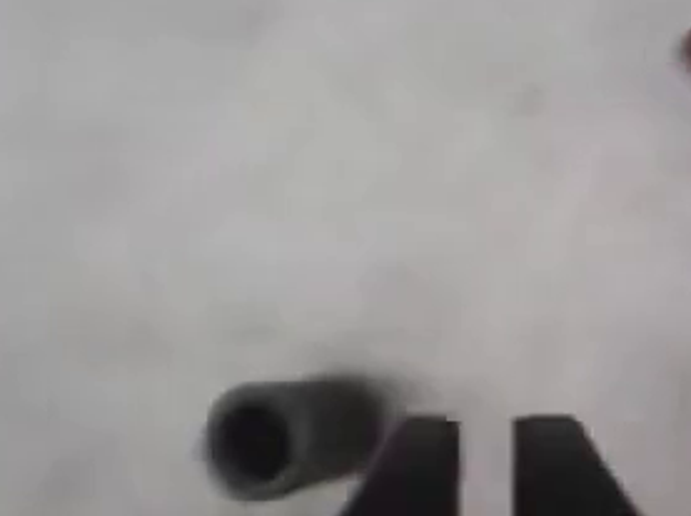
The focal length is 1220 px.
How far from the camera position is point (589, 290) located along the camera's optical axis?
0.670 ft

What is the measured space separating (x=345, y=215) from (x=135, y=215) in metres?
0.04

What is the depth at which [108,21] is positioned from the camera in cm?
23.7

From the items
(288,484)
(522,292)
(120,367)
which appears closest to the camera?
(288,484)

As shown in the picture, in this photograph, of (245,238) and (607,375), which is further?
(245,238)

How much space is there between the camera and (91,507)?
0.23 m

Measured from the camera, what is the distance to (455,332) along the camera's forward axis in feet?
0.69

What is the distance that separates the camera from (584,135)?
0.678 ft

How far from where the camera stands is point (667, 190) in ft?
0.66

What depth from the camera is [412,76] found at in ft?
0.71

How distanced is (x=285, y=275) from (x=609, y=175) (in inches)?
2.38

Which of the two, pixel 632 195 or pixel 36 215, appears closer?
pixel 632 195

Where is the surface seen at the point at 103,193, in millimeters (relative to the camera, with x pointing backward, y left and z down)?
(-234, 45, -12)

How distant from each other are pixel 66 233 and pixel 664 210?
4.35 inches

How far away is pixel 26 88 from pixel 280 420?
8.5 centimetres

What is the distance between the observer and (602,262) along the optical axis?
0.669ft

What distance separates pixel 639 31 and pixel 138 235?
98mm

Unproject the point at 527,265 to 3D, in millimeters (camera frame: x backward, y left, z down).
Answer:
(-208, -31, 1)

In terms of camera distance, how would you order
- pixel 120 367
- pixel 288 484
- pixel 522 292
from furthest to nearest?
pixel 120 367, pixel 522 292, pixel 288 484

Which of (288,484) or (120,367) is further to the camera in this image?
(120,367)

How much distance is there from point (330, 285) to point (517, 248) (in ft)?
0.11

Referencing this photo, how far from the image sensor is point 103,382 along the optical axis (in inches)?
9.10

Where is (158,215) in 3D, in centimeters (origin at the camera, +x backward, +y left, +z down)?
(-23.0, 3.4, -0.8)
